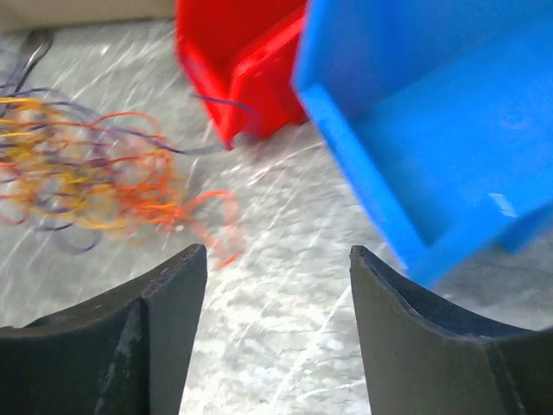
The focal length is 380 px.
Q: To approach the blue bin seen at column 476, row 99, should a gripper at the image's centre head right or left in the picture?
A: right
Q: To move the blue bin seen at column 476, row 99 off the picture by the shortest route, should it be slid left or right?
A: right
